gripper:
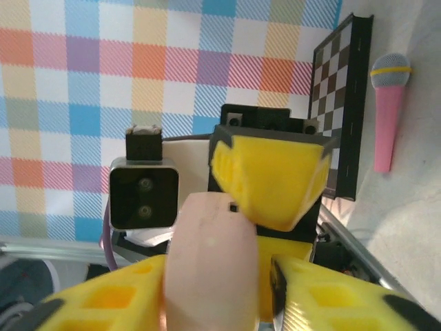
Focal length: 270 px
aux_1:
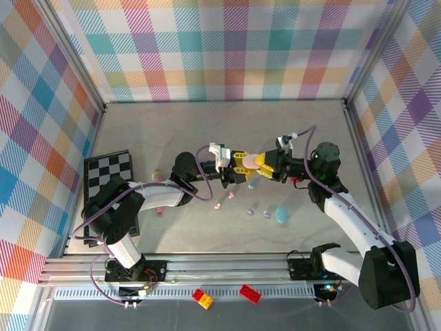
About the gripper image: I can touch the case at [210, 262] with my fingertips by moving 0.3cm to the left, 1.4cm up and 1.1cm back.
